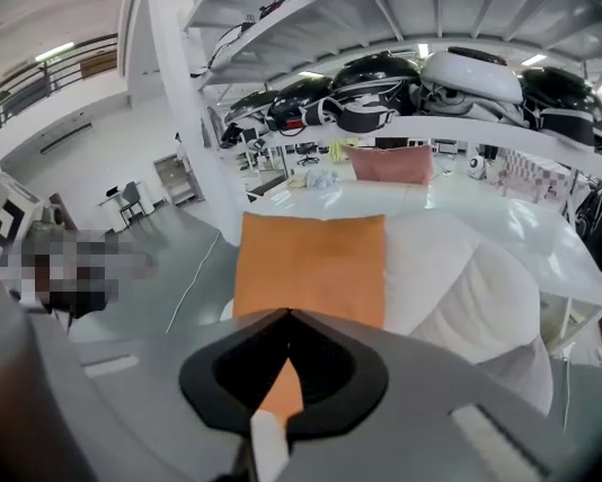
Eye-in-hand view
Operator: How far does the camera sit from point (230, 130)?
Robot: Roughly 0.658 m.
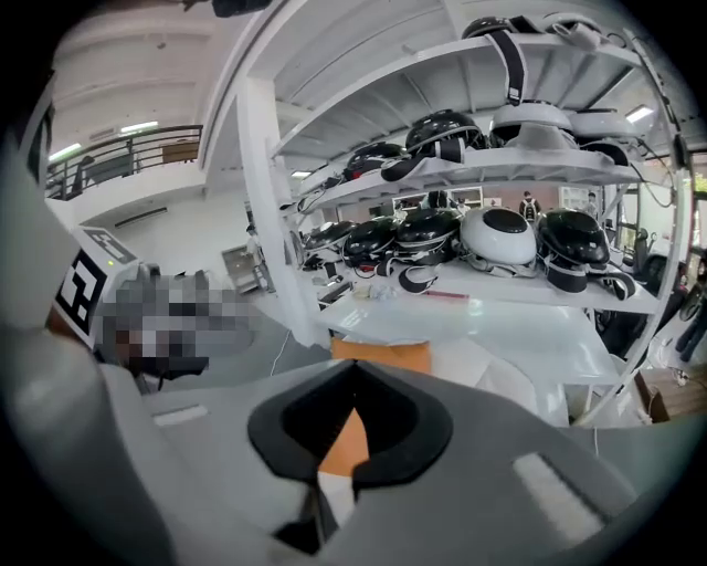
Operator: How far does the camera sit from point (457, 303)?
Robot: Roughly 1.049 m.
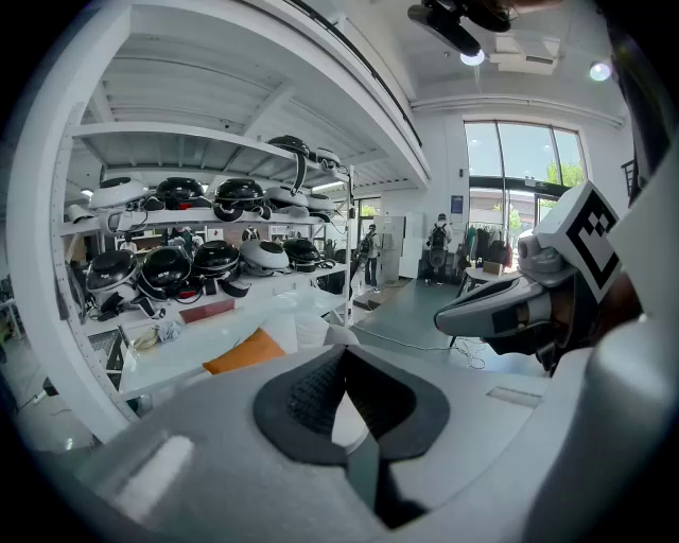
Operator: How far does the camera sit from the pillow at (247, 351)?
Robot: Roughly 0.620 m.
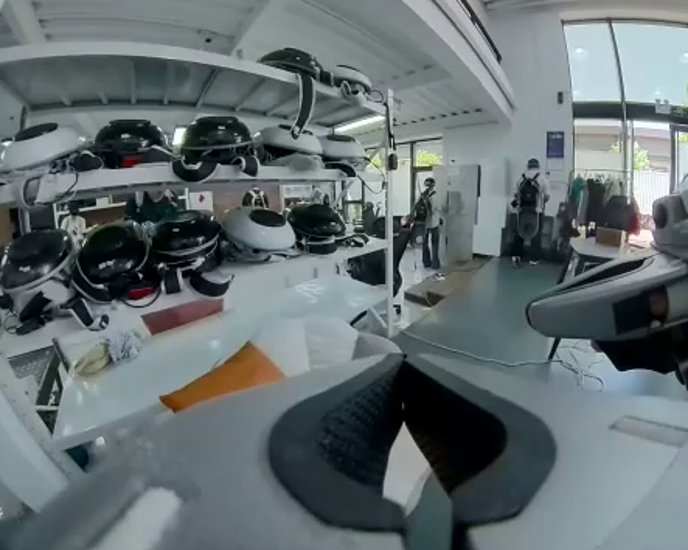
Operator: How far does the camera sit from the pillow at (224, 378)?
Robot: Roughly 0.694 m.
